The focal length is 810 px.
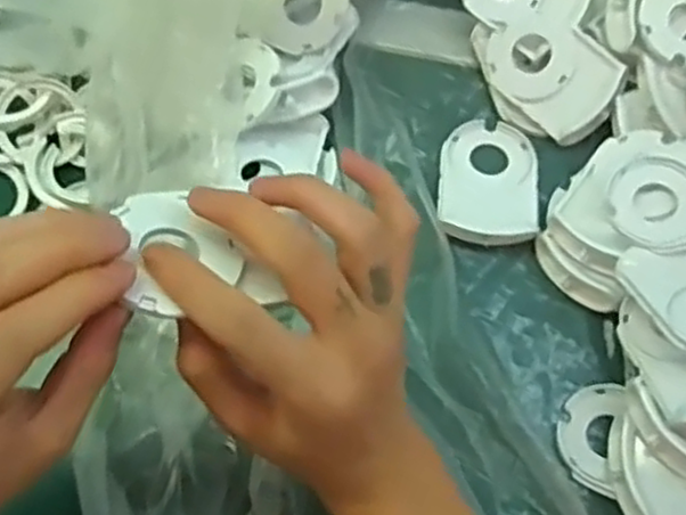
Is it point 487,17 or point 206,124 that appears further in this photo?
point 487,17

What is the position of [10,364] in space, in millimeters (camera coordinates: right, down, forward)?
(-103, 33, 256)

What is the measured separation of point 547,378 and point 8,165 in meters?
0.330

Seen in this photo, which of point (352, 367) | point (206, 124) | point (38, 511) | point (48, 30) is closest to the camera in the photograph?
point (352, 367)

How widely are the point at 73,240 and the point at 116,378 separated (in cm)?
17.3

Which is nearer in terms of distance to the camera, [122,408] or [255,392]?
[255,392]

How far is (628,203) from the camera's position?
433 millimetres

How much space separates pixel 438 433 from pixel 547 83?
0.730 feet

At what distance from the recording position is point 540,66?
0.495 m

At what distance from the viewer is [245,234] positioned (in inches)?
11.19

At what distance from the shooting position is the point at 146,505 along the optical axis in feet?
1.305

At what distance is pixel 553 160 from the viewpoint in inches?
19.20

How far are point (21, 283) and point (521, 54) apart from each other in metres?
0.354

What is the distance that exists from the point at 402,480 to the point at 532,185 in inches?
8.30

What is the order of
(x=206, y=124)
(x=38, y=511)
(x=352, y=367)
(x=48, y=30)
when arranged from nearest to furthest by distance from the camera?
1. (x=352, y=367)
2. (x=38, y=511)
3. (x=206, y=124)
4. (x=48, y=30)

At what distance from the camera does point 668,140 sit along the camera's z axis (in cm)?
45.1

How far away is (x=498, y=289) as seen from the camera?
0.456 meters

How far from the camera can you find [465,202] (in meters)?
0.469

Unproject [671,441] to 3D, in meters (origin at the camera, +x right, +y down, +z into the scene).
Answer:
(0.157, 0.088, 0.380)

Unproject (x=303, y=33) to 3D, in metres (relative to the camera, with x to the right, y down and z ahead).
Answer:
(-0.023, -0.132, 0.479)

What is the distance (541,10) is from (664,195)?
0.476ft

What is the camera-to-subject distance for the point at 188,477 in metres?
0.401

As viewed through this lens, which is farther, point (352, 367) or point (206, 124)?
point (206, 124)
